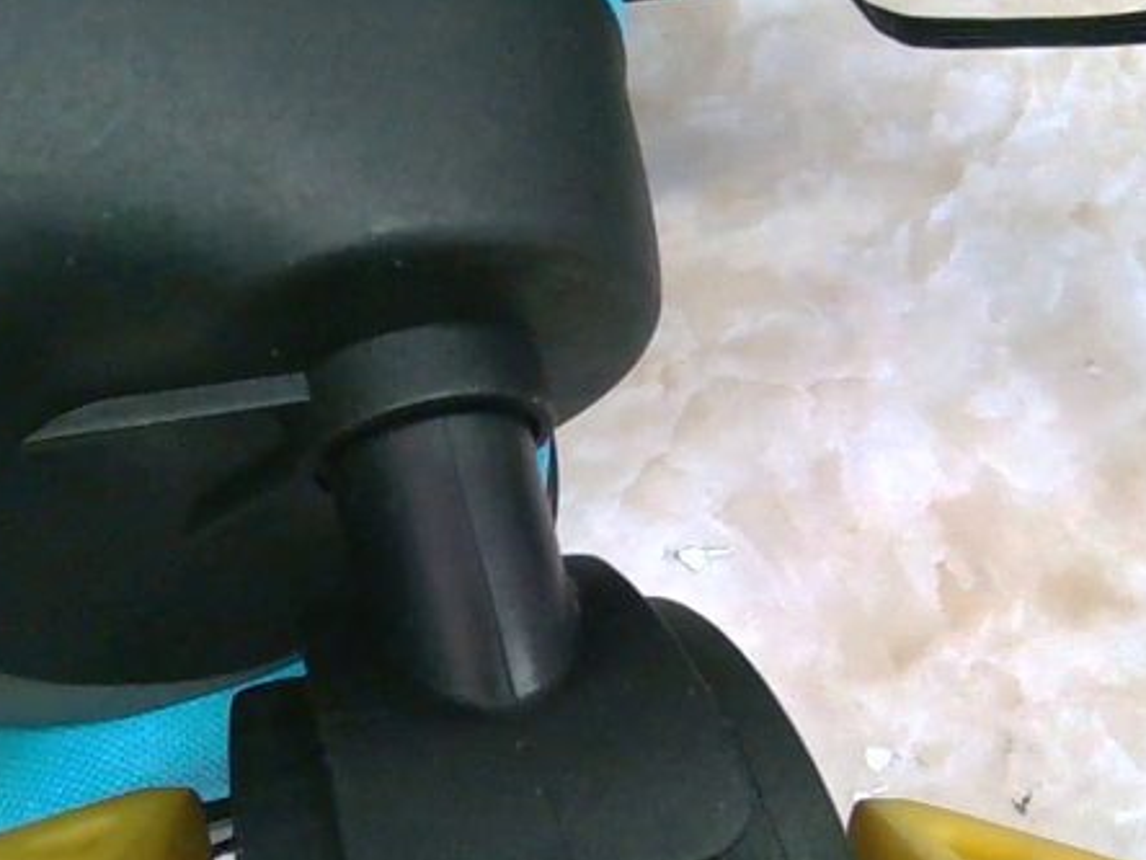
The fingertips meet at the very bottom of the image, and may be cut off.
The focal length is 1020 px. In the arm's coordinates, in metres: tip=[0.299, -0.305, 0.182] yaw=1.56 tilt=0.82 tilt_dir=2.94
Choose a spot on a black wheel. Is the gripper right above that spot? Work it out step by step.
Black wheel: pixel (538, 858)
Where the gripper would land: (528, 846)
Error right in the image ~ -0.005 m
Error up in the image ~ 0.000 m
Image right, in the arm's axes = (cos(yaw), sin(yaw)) = (cos(1.56), sin(1.56)) = (0.011, 1.000)
Image up, in the arm's axes = (-sin(yaw), cos(yaw)) = (-1.000, 0.011)
Move = error right * image right + error up * image up = -0.005 * (0.011, 1.000) + 0.000 * (-1.000, 0.011) = (0.000, -0.005) m
Target = tip + move = (0.299, -0.305) + (0.000, -0.005) = (0.299, -0.310) m
Length of the move = sqrt(0.000**2 + (-0.005)**2) = 0.005 m
Lined up (within 0.02 m)? 0.005 < 0.02, so yes
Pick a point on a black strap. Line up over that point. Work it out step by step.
Black strap: pixel (1054, 32)
Where the gripper would land: (528, 846)
Error right in the image ~ 0.138 m
Error up in the image ~ 0.179 m
Image right, in the arm's axes = (cos(yaw), sin(yaw)) = (cos(1.56), sin(1.56)) = (0.011, 1.000)
Image up, in the arm's axes = (-sin(yaw), cos(yaw)) = (-1.000, 0.011)
Move = error right * image right + error up * image up = 0.138 * (0.011, 1.000) + 0.179 * (-1.000, 0.011) = (-0.177, 0.140) m
Target = tip + move = (0.299, -0.305) + (-0.177, 0.140) = (0.122, -0.165) m
Length of the move = sqrt((-0.177)**2 + 0.140**2) = 0.226 m
Lined up before the move (within 0.02 m)? 0.226 >= 0.02, so no
